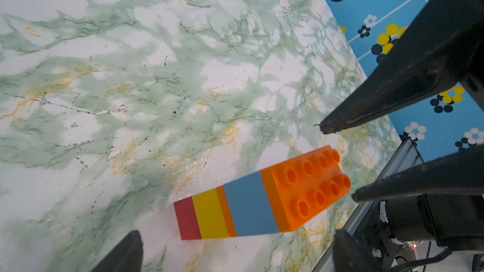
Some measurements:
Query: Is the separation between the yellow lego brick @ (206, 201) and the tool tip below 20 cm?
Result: Yes.
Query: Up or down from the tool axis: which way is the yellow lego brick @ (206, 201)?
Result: Down.
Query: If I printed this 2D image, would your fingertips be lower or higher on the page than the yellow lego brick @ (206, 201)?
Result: Lower.
